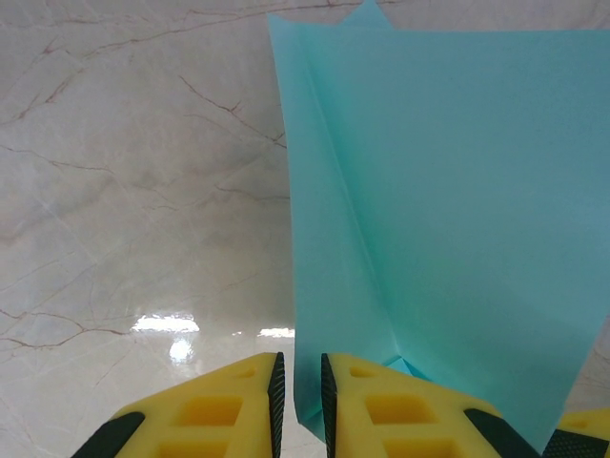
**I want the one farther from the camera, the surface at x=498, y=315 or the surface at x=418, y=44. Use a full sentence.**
Comparing how far the surface at x=498, y=315 and the surface at x=418, y=44 are from the camera, the farther is the surface at x=498, y=315.

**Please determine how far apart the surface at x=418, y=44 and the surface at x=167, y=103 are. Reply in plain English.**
Straight-line distance, the surface at x=418, y=44 to the surface at x=167, y=103: 0.073 m.

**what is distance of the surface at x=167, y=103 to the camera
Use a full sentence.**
Looking through the camera, the surface at x=167, y=103 is about 0.104 m away.

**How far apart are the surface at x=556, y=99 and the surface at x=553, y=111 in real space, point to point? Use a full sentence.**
Measured point to point, the surface at x=556, y=99 and the surface at x=553, y=111 are 0.003 m apart.

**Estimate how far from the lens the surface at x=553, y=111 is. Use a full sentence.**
Along the camera's viewing axis, the surface at x=553, y=111 is 0.116 m out.

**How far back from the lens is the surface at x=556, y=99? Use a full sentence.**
From the viewpoint of this photo, the surface at x=556, y=99 is 0.115 m away.

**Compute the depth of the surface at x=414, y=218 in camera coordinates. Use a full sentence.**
From the lens, the surface at x=414, y=218 is about 0.118 m away.

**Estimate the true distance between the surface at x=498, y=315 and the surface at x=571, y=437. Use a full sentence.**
distance from the surface at x=498, y=315 to the surface at x=571, y=437 is roughly 0.040 m

